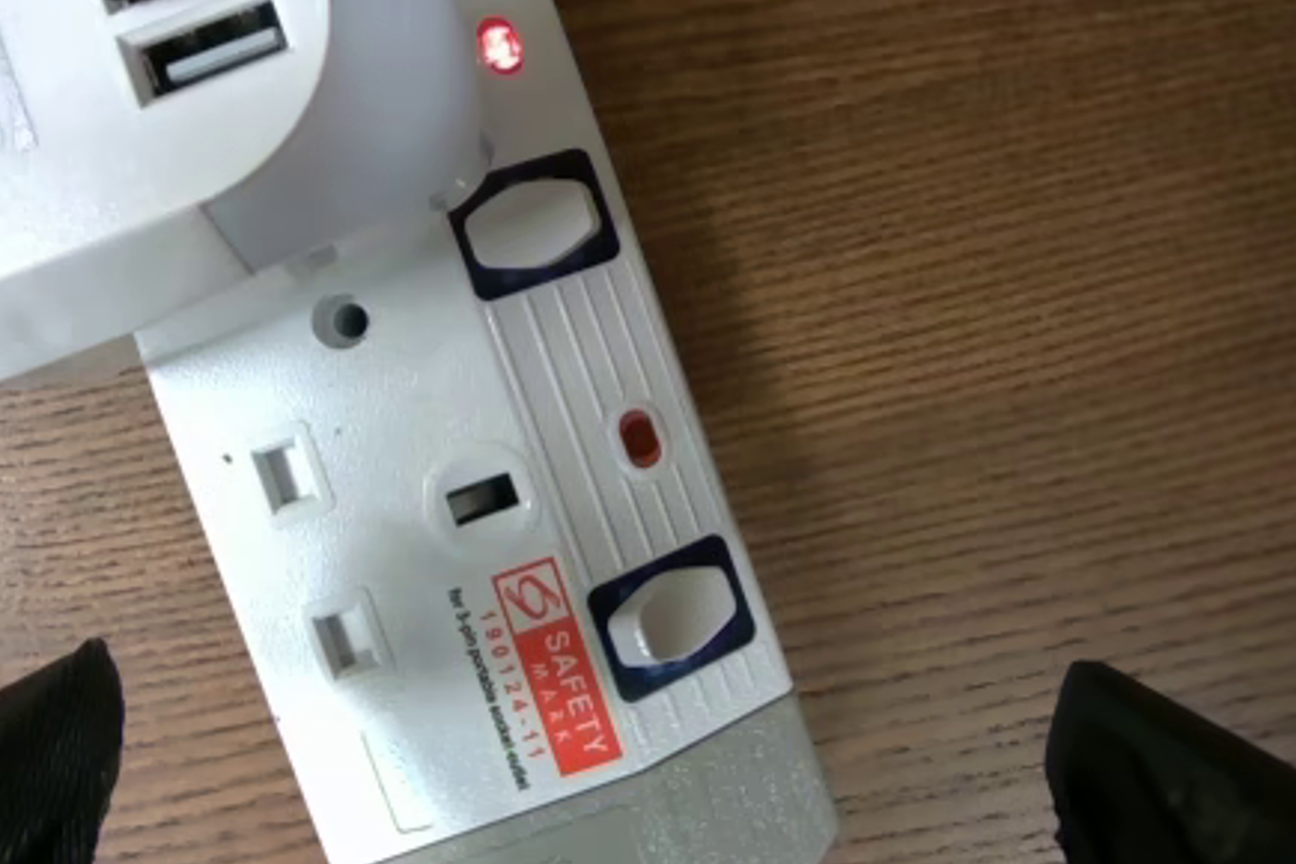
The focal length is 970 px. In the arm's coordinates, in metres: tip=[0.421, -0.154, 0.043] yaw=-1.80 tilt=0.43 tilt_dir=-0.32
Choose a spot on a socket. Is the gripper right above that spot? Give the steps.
Socket: pixel (478, 475)
Where the gripper would land: (577, 627)
Error right in the picture ≈ -0.013 m
Error up in the picture ≈ 0.019 m
Picture right, in the arm's axes = (cos(yaw), sin(yaw)) = (cos(-1.80), sin(-1.80)) = (-0.227, -0.974)
Picture up, in the arm's axes = (-sin(yaw), cos(yaw)) = (0.974, -0.227)
Move = error right × picture right + error up × picture up = -0.013 × (-0.227, -0.974) + 0.019 × (0.974, -0.227) = (0.021, 0.008) m
New position = tip + move = (0.421, -0.154) + (0.021, 0.008) = (0.442, -0.146) m
Distance to move = √(0.021² + 0.008²) = 0.022 m
Lined up (within 0.02 m)? 0.022 ≥ 0.02, so no
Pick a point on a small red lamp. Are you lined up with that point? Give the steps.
Small red lamp: pixel (502, 46)
Where the gripper would land: (577, 627)
Error right in the picture ≈ -0.010 m
Error up in the picture ≈ 0.072 m
Picture right, in the arm's axes = (cos(yaw), sin(yaw)) = (cos(-1.80), sin(-1.80)) = (-0.227, -0.974)
Picture up, in the arm's axes = (-sin(yaw), cos(yaw)) = (0.974, -0.227)
Move = error right × picture right + error up × picture up = -0.010 × (-0.227, -0.974) + 0.072 × (0.974, -0.227) = (0.072, -0.007) m
New position = tip + move = (0.421, -0.154) + (0.072, -0.007) = (0.493, -0.161) m
Distance to move = √(0.072² + (-0.007)²) = 0.072 m
Lined up (within 0.02 m)? 0.072 ≥ 0.02, so no
